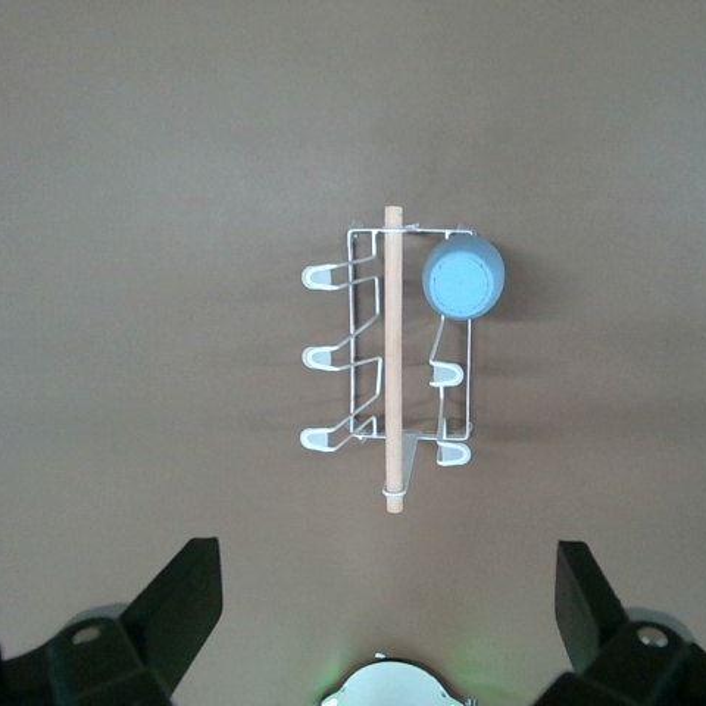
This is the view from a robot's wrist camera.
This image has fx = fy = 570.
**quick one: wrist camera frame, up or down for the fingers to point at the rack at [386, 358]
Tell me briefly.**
It has to go up to point at the rack at [386, 358].

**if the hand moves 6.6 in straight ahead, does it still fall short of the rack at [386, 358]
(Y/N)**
Y

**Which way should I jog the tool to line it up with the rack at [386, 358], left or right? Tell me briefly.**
It's left for the rack at [386, 358].

